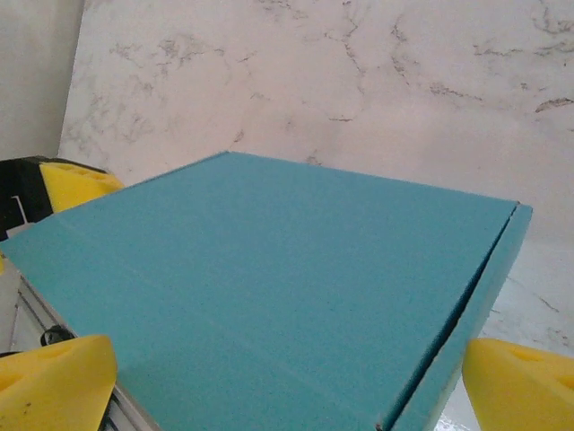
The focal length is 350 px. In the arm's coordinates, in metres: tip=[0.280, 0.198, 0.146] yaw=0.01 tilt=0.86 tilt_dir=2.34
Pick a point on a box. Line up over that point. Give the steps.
Box: pixel (269, 278)
Spot straight below the gripper: (289, 354)
Error right in the image ≈ -0.017 m
Error up in the image ≈ 0.020 m
Image right, in the arm's axes = (cos(yaw), sin(yaw)) = (cos(0.01), sin(0.01)) = (1.000, 0.010)
Image up, in the arm's axes = (-sin(yaw), cos(yaw)) = (-0.010, 1.000)
Move = error right × image right + error up × image up = -0.017 × (1.000, 0.010) + 0.020 × (-0.010, 1.000) = (-0.017, 0.020) m
Target = tip + move = (0.280, 0.198) + (-0.017, 0.020) = (0.263, 0.218) m
Length of the move = √((-0.017)² + 0.020²) = 0.026 m
Lined up already (within 0.02 m)? 0.026 ≥ 0.02, so no
